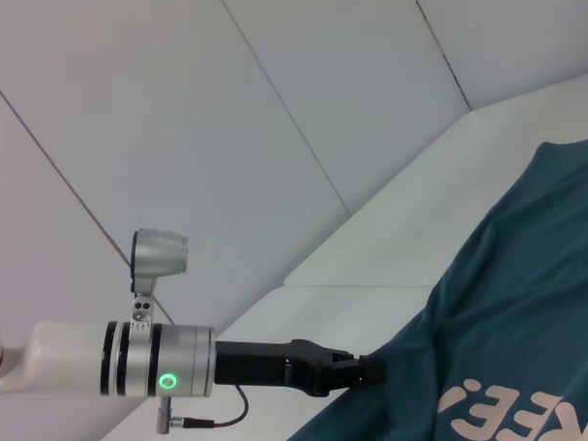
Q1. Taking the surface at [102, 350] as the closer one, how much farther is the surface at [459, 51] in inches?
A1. Around 28.6 inches.

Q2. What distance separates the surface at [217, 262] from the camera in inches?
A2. Around 38.3 inches.

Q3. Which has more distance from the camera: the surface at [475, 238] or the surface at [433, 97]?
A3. The surface at [433, 97].

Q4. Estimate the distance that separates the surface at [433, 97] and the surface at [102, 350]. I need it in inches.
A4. Around 37.2 inches.

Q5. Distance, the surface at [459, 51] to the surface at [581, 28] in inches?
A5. Around 9.9 inches.

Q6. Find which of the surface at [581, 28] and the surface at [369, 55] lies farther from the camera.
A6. The surface at [369, 55].

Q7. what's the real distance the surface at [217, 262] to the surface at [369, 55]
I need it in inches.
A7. Around 19.8 inches.

